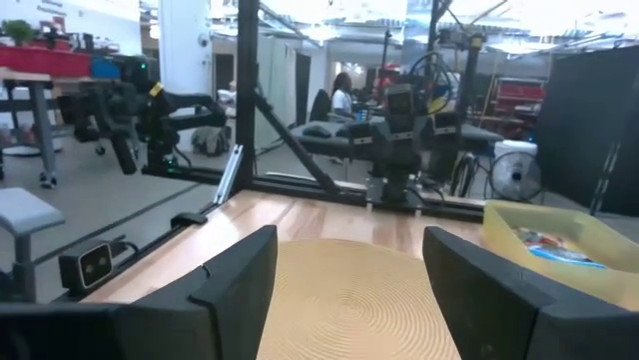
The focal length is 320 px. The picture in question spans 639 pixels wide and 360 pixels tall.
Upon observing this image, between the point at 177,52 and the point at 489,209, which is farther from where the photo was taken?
the point at 177,52

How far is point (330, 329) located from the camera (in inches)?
13.97

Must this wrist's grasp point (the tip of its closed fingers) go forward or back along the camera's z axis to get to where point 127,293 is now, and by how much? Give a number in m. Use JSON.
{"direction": "forward", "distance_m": 0.275}

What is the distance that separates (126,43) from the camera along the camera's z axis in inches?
157.53

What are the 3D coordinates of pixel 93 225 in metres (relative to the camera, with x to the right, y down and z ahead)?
(-1.650, 0.319, 2.304)

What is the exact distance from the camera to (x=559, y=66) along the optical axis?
3.871m

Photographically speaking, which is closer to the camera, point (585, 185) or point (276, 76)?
point (585, 185)

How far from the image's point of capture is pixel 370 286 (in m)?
0.441

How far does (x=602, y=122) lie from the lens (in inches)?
126.64

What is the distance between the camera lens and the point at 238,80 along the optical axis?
2.402 feet

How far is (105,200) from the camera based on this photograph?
2.737 m

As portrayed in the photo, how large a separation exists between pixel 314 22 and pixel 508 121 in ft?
9.126

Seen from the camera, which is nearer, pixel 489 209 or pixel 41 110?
pixel 489 209

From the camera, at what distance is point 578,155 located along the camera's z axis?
3.438m

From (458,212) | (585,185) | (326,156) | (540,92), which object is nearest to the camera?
(458,212)

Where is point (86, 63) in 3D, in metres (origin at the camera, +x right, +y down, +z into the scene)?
(-2.080, -1.038, 2.816)

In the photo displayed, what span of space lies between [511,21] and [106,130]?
4606 mm

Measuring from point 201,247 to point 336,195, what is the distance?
0.350m

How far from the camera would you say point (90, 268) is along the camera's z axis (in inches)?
14.66

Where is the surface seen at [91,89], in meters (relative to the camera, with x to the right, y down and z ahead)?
(-0.471, -0.187, 0.651)

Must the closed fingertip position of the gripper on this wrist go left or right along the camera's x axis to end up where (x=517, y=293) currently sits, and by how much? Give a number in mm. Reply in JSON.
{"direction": "right", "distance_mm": 28}

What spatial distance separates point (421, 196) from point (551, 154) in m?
3.866

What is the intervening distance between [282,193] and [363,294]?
1.369ft

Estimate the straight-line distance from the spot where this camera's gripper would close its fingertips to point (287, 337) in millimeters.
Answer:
276

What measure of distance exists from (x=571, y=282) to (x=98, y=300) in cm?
59.2

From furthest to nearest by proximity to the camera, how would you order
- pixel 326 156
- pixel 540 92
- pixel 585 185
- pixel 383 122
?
pixel 540 92 > pixel 585 185 > pixel 326 156 > pixel 383 122

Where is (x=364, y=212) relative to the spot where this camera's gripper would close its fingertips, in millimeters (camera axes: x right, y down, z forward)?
(85, 51, 608)
